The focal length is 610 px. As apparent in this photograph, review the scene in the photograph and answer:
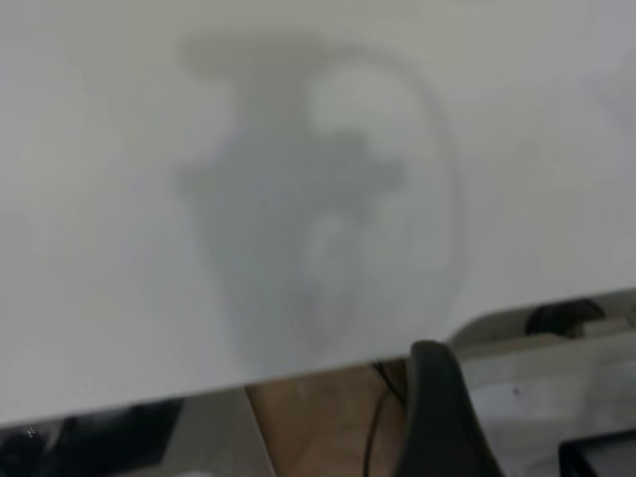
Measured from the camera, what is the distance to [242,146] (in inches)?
17.61

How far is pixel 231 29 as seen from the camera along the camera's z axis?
425 mm

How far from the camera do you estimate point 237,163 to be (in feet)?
1.48

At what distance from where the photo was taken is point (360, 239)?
47.0 cm

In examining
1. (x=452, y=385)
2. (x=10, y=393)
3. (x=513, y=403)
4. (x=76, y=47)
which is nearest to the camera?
(x=452, y=385)

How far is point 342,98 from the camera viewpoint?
17.34 inches

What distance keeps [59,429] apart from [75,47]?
0.81m

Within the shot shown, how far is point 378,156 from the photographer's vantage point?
45.3 centimetres

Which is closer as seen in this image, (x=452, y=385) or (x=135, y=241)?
(x=452, y=385)

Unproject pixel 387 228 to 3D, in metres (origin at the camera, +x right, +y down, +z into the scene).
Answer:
(0.048, -0.013, 0.468)

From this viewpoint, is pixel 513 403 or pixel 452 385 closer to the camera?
pixel 452 385

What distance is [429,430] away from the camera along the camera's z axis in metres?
0.09

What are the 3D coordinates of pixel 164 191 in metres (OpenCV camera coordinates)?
(-0.119, -0.040, 0.454)

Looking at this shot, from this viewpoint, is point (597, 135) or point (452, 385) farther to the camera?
point (597, 135)

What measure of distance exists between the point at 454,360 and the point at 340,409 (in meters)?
1.25

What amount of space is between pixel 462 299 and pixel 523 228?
0.07 m

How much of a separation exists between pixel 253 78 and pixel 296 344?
20.9 centimetres

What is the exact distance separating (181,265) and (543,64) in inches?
12.01

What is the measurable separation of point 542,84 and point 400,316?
0.665 ft

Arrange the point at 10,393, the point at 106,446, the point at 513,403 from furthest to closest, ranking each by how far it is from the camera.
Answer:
1. the point at 106,446
2. the point at 513,403
3. the point at 10,393

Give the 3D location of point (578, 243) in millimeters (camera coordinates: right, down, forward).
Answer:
(197, -1, 476)

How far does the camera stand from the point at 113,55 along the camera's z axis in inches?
16.81

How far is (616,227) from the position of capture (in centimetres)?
47.3
